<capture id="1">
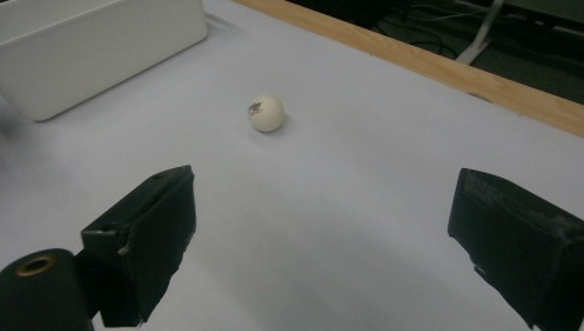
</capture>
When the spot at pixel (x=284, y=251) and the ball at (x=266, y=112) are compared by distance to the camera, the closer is the spot at pixel (x=284, y=251).
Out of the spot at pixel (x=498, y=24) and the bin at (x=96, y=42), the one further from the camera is the spot at pixel (x=498, y=24).
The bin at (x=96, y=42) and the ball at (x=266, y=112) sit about 8.7in from each other.
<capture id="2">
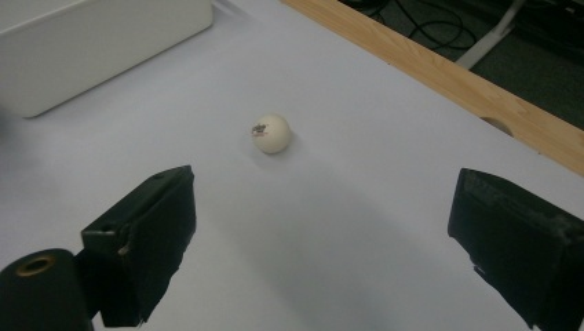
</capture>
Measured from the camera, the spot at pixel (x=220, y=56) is 15.6in away.
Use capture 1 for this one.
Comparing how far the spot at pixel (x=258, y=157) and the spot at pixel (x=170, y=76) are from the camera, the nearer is the spot at pixel (x=258, y=157).
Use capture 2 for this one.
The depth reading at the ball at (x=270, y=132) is 11.3in.
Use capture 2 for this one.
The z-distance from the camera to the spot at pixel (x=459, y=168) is 12.6in.
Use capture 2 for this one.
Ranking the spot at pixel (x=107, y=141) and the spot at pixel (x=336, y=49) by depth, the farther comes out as the spot at pixel (x=336, y=49).
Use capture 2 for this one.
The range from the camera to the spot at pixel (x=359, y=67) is 15.6in.
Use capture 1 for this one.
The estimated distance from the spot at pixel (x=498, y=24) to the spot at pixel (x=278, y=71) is 77.3in.
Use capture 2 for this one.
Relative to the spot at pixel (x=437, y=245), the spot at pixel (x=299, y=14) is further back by 6.9in.
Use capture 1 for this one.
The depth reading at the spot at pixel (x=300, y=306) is 9.0in.
